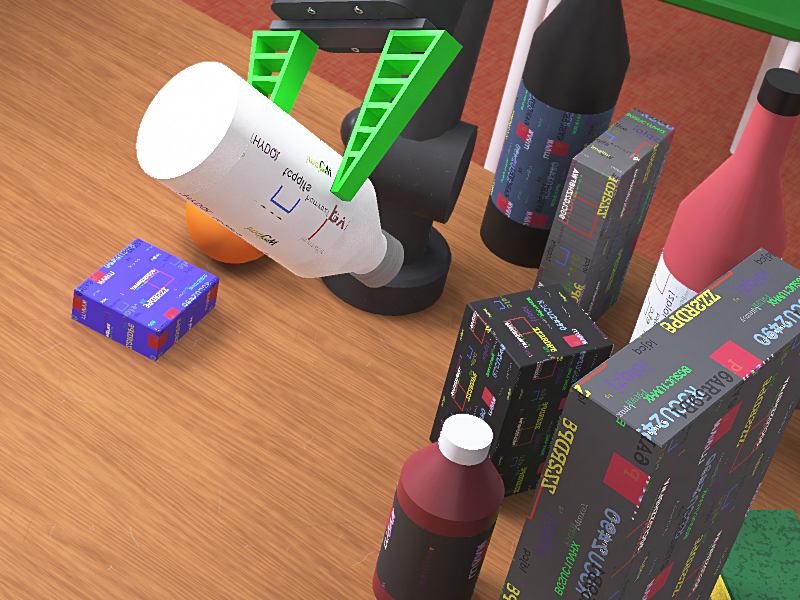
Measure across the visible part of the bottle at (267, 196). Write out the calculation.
Actual size: about 6.1 cm
Edge pixels: (240, 236), (311, 134)
Size in pixels = sqrt((311 - 240)^2 + (236 - 134)^2) = 124 px
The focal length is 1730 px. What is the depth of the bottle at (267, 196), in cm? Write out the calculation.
Depth = focal length * actual size / size in pixels = 1730 * 6.1 / 124 = 85.1 cm
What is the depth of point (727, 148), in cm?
305.8
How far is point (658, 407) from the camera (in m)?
0.846
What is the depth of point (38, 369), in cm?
119.7
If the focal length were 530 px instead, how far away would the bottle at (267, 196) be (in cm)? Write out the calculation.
Depth = focal length * actual size / size in pixels = 530 * 6.1 / 124 = 26.1 cm
